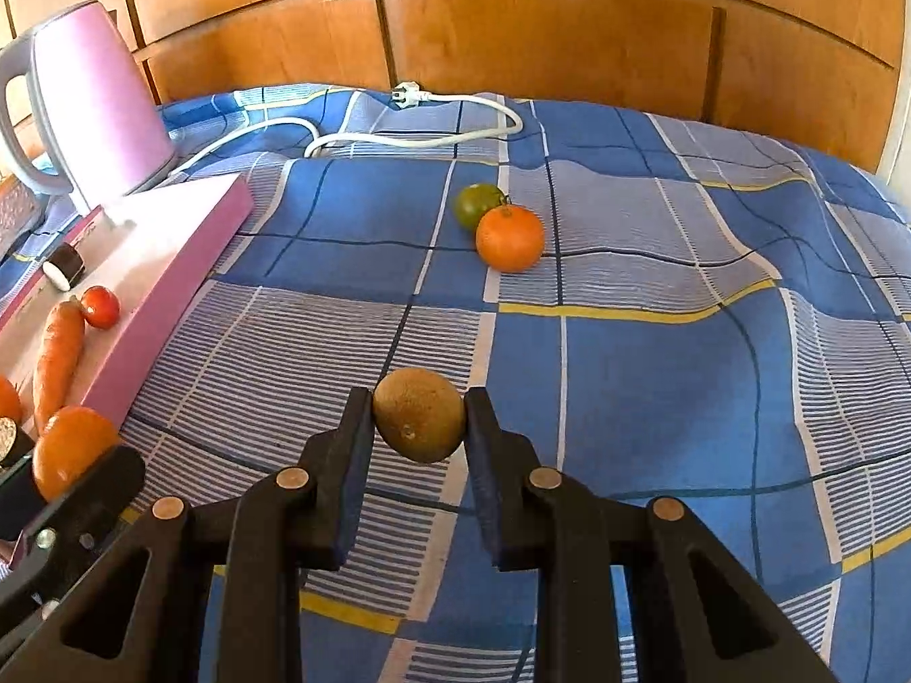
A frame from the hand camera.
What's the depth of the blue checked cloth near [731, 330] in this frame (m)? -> 0.174
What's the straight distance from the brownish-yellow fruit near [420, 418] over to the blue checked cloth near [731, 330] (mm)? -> 180
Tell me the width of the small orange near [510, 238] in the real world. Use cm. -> 3.8
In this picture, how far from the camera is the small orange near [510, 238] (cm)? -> 21.6
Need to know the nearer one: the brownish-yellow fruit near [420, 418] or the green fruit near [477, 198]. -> brownish-yellow fruit
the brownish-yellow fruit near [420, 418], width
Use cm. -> 2.8
